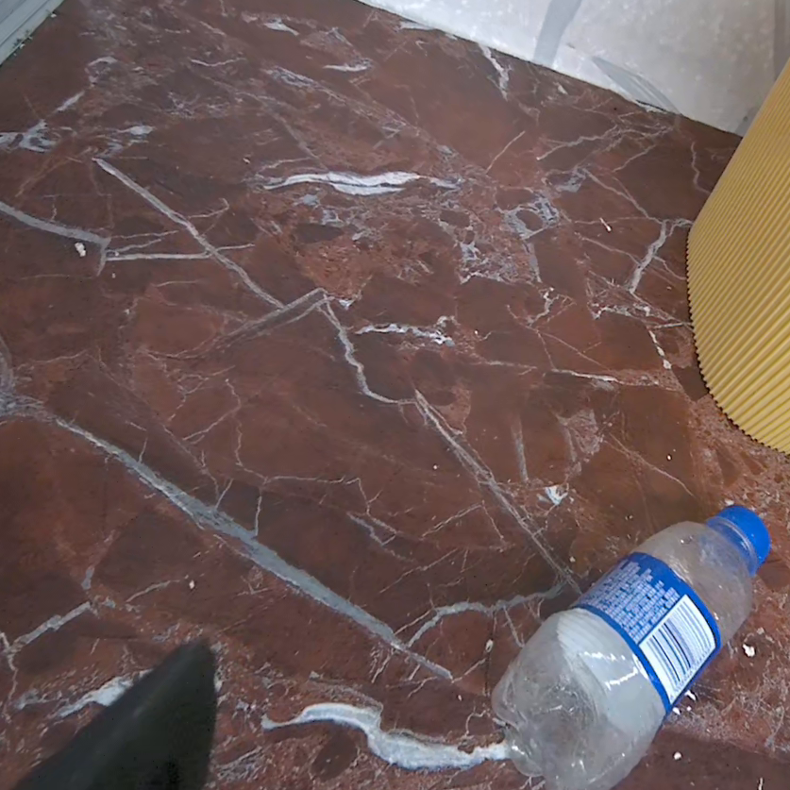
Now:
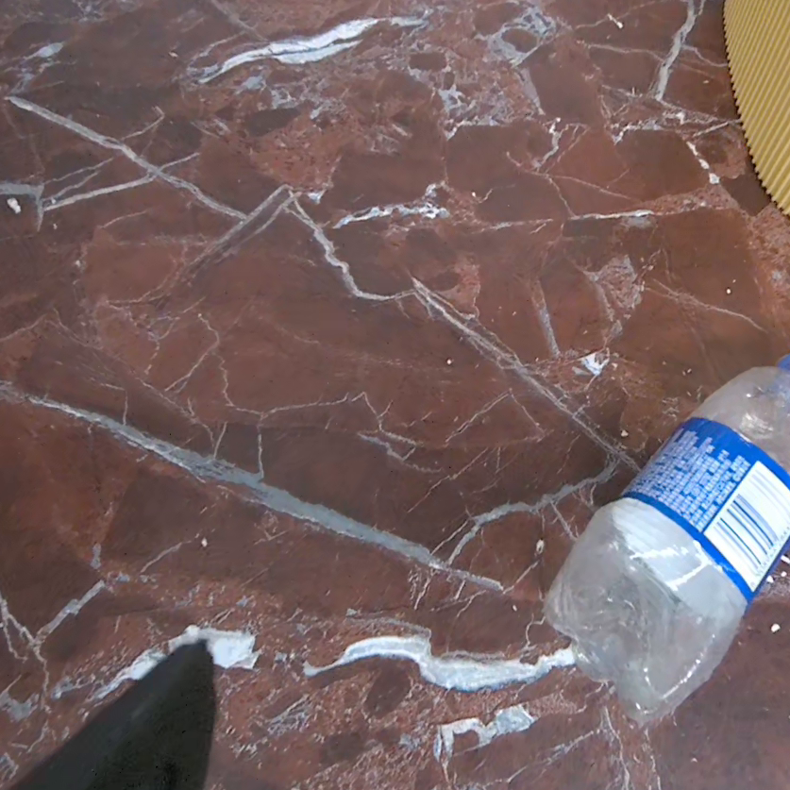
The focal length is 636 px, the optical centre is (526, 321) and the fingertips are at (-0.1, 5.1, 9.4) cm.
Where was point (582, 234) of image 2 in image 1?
[559, 385]
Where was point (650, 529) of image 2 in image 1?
[595, 635]
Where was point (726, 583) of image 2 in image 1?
[651, 693]
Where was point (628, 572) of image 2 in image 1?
[570, 671]
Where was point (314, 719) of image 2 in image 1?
[263, 772]
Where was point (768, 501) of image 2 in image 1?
[691, 631]
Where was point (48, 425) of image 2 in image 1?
[69, 447]
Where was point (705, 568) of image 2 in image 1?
[636, 676]
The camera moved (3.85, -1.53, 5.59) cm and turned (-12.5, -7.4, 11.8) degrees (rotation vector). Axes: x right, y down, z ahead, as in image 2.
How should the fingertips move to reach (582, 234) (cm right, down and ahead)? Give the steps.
Same point in image 1: (559, 385)
Lens distortion: small
Without the rotation = (559, 385) rotated by (12.5, 7.4, -11.8) degrees = (641, 229)
Shift in x = 641 - 582 = 59 px
Pixels from centre = 641 - 526 = 115 px
Depth = (focal length * move right - pixels from centre * move ahead) / shift = (636 * 3.85 - 115 * 5.59) / 59 = (2448.6 - 642.85) / 59 = 1805.75 / 59 = 30.6 cm
Right of the camera: about 2.7 cm
Down from the camera: about -3.9 cm
From the fingertips = (right, down, depth) - fingertips = (2.7, -3.9, 30.6) - (-0.1, 5.1, 9.4) = (2.8, -9.0, 21.2) cm
Between the fingers? no
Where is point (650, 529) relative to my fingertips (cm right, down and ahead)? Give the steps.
Same point in image 1: (595, 635)
Lens distortion: small, but non-square pixels can throw off triangulation
Depth by eye: about 21.2 cm
Right of the camera: about 4.1 cm
Down from the camera: about 6.5 cm
From the fingertips = (right, down, depth) - fingertips = (4.1, 6.5, 21.2) - (-0.1, 5.1, 9.4) = (4.2, 1.4, 11.8) cm
Between the fingers? no
